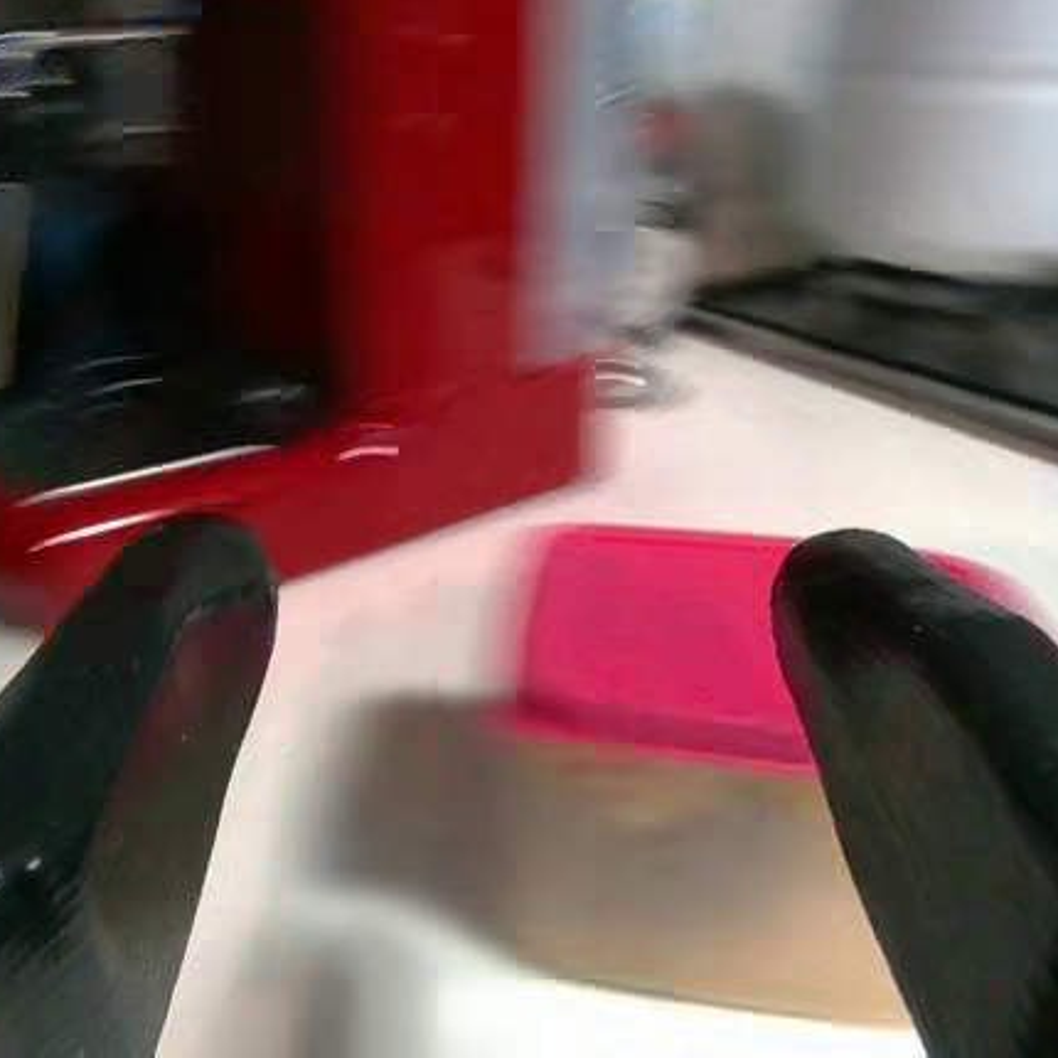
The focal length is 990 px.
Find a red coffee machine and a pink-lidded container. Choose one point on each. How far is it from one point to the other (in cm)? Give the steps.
Red coffee machine: pixel (468, 121), depth ≈ 30.0 cm
Pink-lidded container: pixel (687, 744), depth ≈ 15.8 cm
Offset across the image ≈ 15.3 cm
Depth offset = 30.0 − 15.8 = 14.2 cm
Straight-line distance = √(offset across the image² + depth offset²) = √(15.3² + 14.2²) = 20.9 cm
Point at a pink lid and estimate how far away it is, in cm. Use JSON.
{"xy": [648, 650], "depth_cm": 17.4}
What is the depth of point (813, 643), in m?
0.093
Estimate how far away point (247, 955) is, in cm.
19.3
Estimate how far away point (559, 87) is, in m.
0.315
